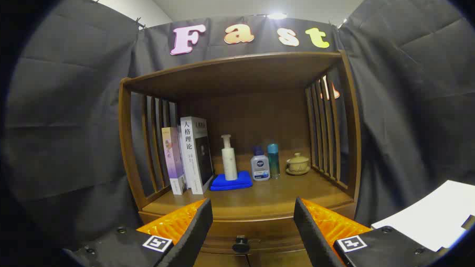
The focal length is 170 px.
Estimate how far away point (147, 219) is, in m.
0.32
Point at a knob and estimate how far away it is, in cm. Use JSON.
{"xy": [240, 247], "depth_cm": 29.5}
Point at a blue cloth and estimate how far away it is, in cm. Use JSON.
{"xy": [221, 184], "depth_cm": 50.9}
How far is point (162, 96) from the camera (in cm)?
53.2
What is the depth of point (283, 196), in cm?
42.2
